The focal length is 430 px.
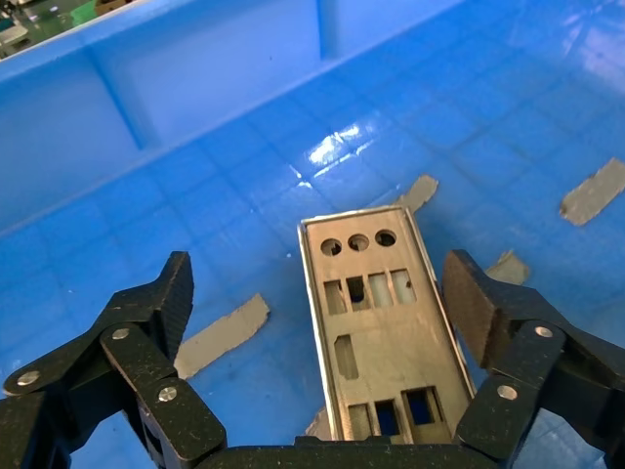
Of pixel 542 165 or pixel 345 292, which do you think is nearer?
pixel 345 292

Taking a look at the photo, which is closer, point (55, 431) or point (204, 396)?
point (55, 431)

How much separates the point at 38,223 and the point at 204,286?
10.3 cm

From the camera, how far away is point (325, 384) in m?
0.146

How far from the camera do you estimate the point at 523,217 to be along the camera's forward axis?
19.7 centimetres

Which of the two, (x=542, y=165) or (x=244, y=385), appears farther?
(x=542, y=165)

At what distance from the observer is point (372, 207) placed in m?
0.205

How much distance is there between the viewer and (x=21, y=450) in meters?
0.071

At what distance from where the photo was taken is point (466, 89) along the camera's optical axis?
0.816 feet

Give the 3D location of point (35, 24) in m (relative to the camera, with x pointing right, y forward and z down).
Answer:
(-1.135, 1.671, -0.860)

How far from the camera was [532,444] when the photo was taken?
145 millimetres

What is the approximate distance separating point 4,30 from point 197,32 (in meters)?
1.955

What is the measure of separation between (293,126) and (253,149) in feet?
0.089

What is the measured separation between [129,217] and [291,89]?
122 millimetres

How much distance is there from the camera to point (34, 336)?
0.580 feet

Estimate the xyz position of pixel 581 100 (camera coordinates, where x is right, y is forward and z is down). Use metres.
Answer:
(0.145, 0.237, -0.072)

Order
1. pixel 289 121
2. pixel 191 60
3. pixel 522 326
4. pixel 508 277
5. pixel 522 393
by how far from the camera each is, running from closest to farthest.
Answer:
pixel 522 393, pixel 522 326, pixel 508 277, pixel 191 60, pixel 289 121

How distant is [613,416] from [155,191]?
8.00 inches

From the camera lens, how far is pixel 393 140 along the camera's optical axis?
0.229 metres

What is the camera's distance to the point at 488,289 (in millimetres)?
132

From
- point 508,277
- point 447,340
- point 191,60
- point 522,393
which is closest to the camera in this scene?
point 522,393

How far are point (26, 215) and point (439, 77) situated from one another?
242mm

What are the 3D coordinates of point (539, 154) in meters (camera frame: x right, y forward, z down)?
(0.112, 0.217, -0.039)
